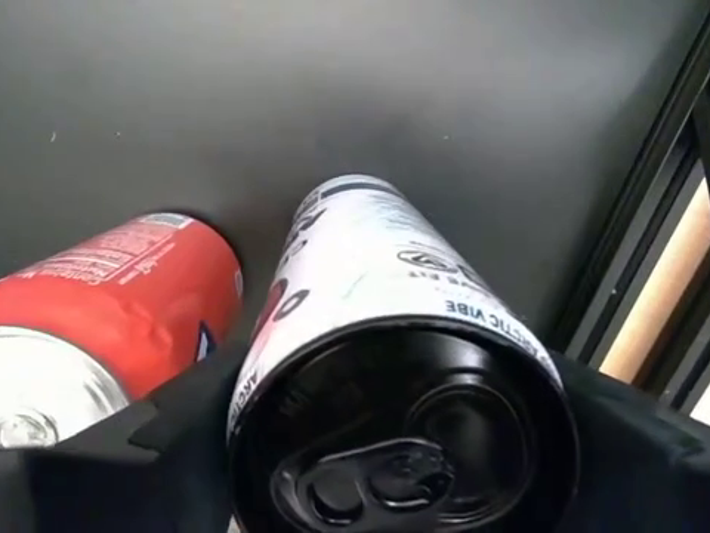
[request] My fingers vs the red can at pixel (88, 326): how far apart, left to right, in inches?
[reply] Just about 2.7 inches left.
